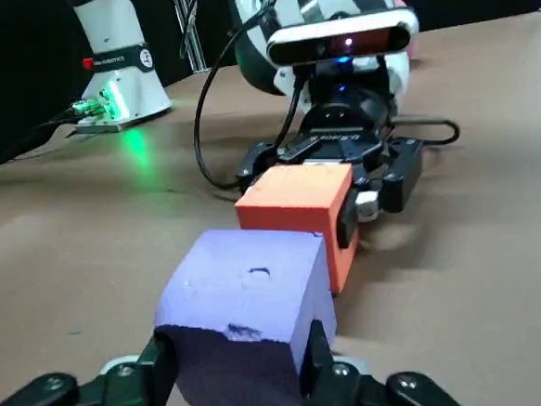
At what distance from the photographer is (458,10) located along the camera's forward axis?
44.20 inches

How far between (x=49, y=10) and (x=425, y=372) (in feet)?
3.14

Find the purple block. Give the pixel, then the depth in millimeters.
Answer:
(244, 305), 125 millimeters

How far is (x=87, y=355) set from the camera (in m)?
0.21

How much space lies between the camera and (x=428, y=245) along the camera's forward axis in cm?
24.5

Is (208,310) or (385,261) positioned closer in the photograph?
(208,310)

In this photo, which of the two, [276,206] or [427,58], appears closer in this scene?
[276,206]

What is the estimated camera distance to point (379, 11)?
0.28 meters

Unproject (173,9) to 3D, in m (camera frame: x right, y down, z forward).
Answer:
(-0.336, -0.672, 1.247)

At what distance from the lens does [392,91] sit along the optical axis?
343 millimetres

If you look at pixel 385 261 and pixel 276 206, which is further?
pixel 385 261

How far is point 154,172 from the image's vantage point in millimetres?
485

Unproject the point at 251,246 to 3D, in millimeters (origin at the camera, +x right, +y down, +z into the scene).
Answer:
(-8, 18, 151)

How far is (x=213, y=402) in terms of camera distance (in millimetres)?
142

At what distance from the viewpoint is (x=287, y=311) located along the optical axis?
0.12m

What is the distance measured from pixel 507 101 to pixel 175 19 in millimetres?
1144

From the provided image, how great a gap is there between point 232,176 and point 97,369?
0.847ft

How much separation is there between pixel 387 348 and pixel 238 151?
1.171 feet
